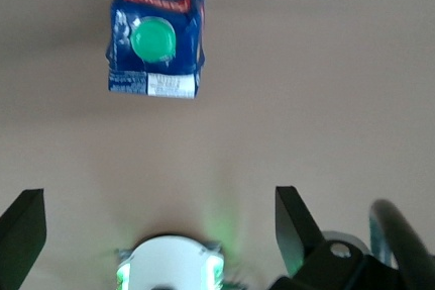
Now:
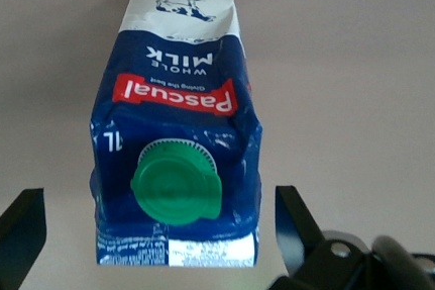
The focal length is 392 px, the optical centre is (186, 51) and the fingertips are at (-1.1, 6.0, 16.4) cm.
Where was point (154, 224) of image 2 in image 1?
[141, 67]
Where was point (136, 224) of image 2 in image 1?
[131, 65]
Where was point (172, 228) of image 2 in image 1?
[150, 66]
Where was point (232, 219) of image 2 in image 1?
[182, 63]
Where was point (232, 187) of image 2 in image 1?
[182, 44]
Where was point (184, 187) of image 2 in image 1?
[157, 42]
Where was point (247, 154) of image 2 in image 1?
[190, 27]
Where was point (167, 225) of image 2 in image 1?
[147, 64]
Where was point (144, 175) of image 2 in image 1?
[137, 34]
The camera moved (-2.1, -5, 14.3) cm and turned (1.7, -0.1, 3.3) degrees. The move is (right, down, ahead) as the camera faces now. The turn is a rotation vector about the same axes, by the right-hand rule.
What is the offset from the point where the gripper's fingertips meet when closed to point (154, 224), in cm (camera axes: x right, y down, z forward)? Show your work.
Match in image 1: (141, 67)
Lens distortion: small
With the camera's turn undone = (141, 67) rotated by (-1.7, 0.1, -3.3) degrees = (143, 81)
Shift in y = 81 − 224 = -143 px
Pixels from centre = 81 − 51 = 30 px
Depth = (focal length × move down − pixels from centre × move ahead) ÷ shift = (392 × (-5) − 30 × 14.3) ÷ (-143) = (-1960 − 429) ÷ (-143) = -2389 ÷ (-143) = 16.7 cm
Right of the camera = (x − centre x) × depth ÷ focal length = (154 − 186) × 16.7 ÷ 392 = -1.4 cm
Down from the camera = (y − centre y) × depth ÷ focal length = (224 − 51) × 16.7 ÷ 392 = 7.4 cm
Offset = (right, down, depth) − fingertips = (-1.4, 7.4, 16.7) − (-1.1, 6.0, 16.4) = (-0.3, 1.4, 0.3) cm
If I closed now, would that point be between the fingertips? maybe
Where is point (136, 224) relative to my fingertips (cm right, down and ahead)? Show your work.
Match in image 1: (131, 65)
Lens distortion: small
With the camera's turn undone = (131, 65) rotated by (-1.7, 0.1, -3.3) degrees = (133, 80)
Shift in y = 80 − 224 = -144 px
Pixels from centre = 80 − 51 = 29 px
Depth = (focal length × move down − pixels from centre × move ahead) ÷ shift = (392 × (-5) − 29 × 14.3) ÷ (-144) = (-1960 − 414.7) ÷ (-144) = -2374.7 ÷ (-144) = 16.5 cm
Right of the camera = (x − centre x) × depth ÷ focal length = (136 − 186) × 16.5 ÷ 392 = -2.1 cm
Down from the camera = (y − centre y) × depth ÷ focal length = (224 − 51) × 16.5 ÷ 392 = 7.3 cm
Offset = (right, down, depth) − fingertips = (-2.1, 7.3, 16.5) − (-1.1, 6.0, 16.4) = (-1.0, 1.3, 0.1) cm
If I closed now, would that point be between the fingertips? maybe
